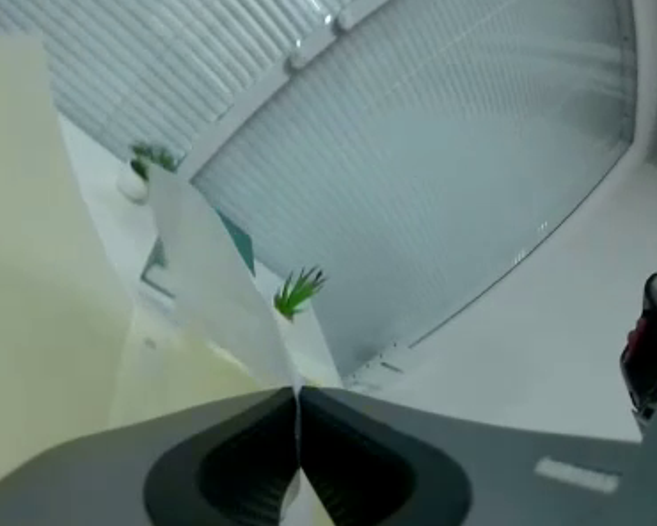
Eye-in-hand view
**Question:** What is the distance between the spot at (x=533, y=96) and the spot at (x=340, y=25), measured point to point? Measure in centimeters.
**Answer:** About 58.9 cm.

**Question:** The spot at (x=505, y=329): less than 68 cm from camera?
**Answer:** No.

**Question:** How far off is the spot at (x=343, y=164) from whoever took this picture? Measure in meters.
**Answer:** 0.568 m, roughly.

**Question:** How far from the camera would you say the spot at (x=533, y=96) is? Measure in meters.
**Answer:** The camera is 0.586 m from the spot at (x=533, y=96).

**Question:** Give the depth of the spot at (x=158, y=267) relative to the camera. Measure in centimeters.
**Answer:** It's roughly 29.2 cm from the lens.

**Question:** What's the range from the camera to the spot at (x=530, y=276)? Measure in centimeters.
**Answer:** It's about 109.3 cm away.

